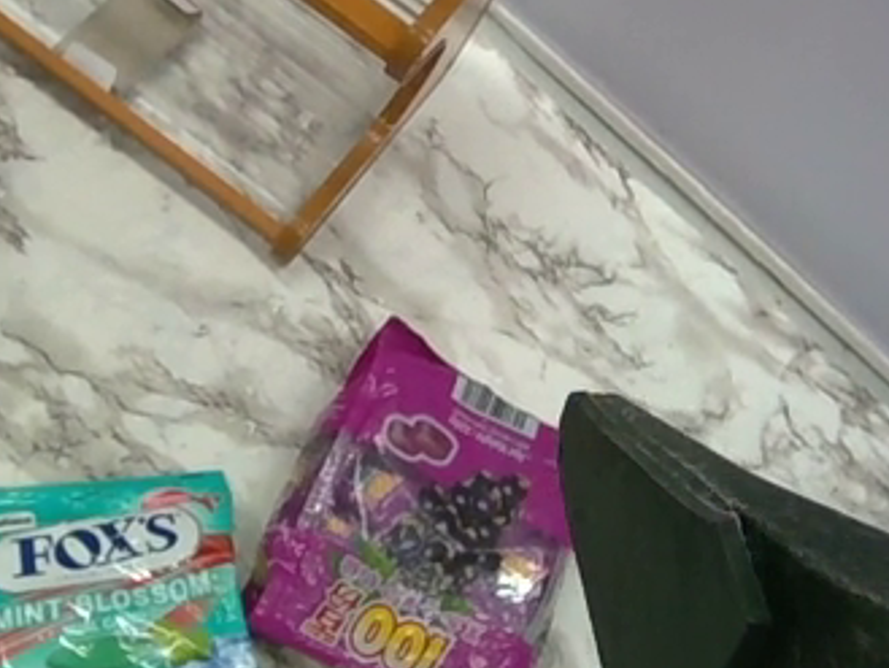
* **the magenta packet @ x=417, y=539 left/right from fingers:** Right: 58 millimetres
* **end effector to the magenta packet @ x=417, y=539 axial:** 139 millimetres
